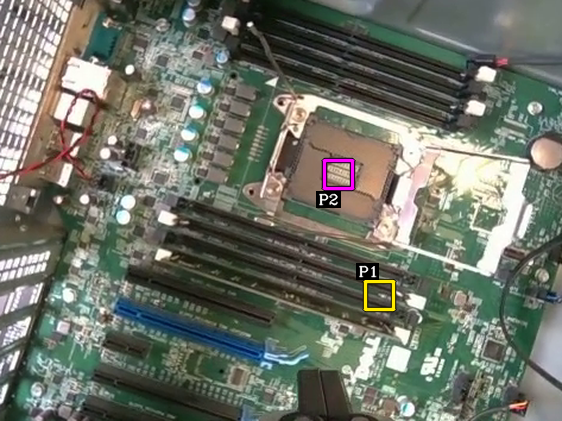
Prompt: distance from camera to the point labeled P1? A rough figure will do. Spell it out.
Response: Twenty-eight centimetres

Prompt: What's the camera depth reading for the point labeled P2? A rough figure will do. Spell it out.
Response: Twenty-eight centimetres

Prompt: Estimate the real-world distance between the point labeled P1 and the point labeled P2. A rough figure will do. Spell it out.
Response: Eight centimetres

